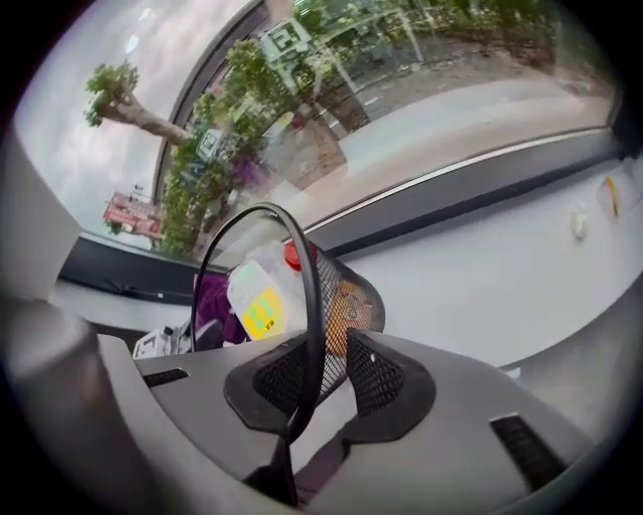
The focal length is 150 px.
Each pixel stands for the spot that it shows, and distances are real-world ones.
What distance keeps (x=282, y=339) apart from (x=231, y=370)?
1.57 inches

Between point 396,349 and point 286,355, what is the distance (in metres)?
0.058

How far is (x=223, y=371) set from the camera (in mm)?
48

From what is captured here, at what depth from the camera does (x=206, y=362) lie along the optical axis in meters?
0.051

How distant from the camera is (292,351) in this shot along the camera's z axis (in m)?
0.077

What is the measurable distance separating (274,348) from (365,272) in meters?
0.296

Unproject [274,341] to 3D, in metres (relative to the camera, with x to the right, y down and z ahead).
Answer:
(-0.030, 0.051, 0.082)

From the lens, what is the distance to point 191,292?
19.67 inches

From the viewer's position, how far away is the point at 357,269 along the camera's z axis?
14.01 inches

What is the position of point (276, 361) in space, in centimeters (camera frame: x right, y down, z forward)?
(-2.3, 5.2, 6.5)

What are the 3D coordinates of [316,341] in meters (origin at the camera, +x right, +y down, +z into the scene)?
(-0.004, 0.054, 0.089)

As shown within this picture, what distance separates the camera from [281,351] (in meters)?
0.072

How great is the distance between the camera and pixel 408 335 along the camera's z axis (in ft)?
0.835

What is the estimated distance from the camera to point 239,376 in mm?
47

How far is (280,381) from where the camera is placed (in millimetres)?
67
